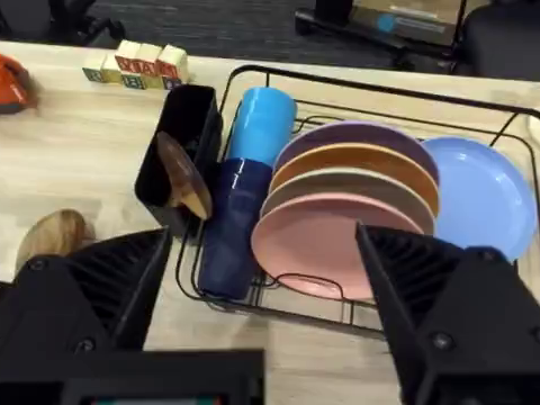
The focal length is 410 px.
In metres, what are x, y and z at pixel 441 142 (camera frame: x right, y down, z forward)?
(0.221, -0.078, 0.538)

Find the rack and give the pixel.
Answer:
(523, 124)

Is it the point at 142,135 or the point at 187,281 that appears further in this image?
the point at 142,135

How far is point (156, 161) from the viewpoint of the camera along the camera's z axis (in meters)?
0.440

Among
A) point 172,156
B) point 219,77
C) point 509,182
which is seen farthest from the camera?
point 219,77

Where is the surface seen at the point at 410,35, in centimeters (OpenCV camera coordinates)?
(61.3, -73.5, 181.2)

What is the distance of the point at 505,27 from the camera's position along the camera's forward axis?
1269mm

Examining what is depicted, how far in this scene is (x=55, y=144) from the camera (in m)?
0.569

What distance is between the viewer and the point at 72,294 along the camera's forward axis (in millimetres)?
125

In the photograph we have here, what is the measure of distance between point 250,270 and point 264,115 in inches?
7.30

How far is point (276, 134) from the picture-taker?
0.491m

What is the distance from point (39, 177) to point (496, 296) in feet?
1.868

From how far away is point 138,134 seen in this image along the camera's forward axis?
22.87 inches

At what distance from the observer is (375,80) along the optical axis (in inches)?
25.11

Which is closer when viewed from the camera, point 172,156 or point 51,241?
point 172,156

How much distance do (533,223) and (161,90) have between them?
52.9cm

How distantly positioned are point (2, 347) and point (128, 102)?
1.796ft

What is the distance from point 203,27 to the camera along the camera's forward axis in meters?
1.861
